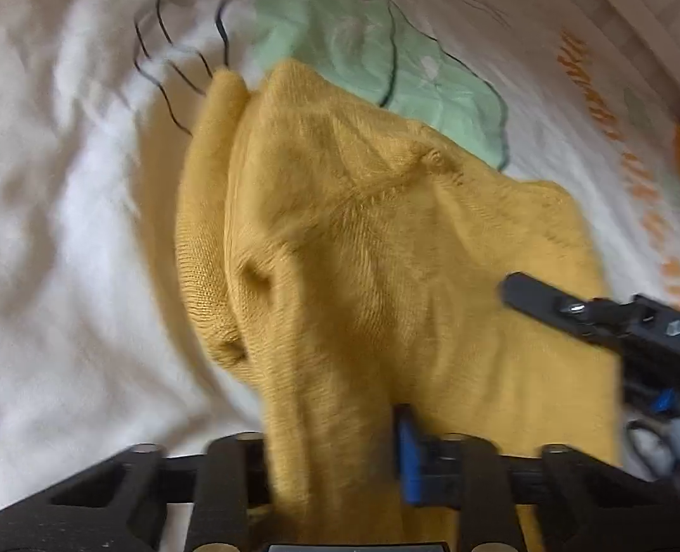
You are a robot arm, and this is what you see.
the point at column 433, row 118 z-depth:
12 inches
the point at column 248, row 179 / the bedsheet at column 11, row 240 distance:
3 inches
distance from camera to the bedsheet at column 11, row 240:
5 inches
